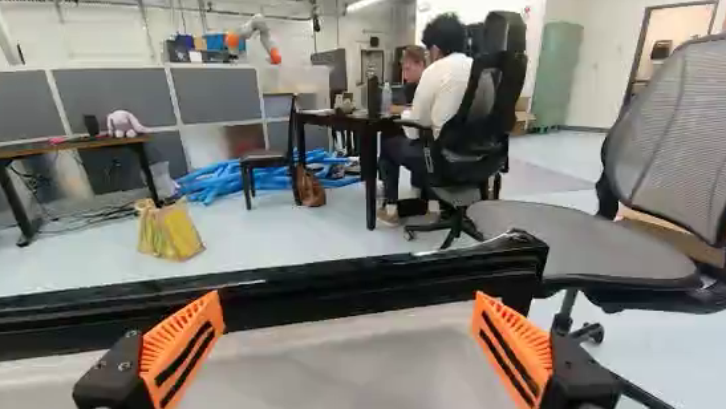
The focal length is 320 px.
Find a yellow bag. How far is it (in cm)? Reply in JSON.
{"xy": [167, 230], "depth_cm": 191.6}
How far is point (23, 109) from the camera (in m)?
2.375
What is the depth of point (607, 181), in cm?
100.0
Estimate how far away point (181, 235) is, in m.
1.975
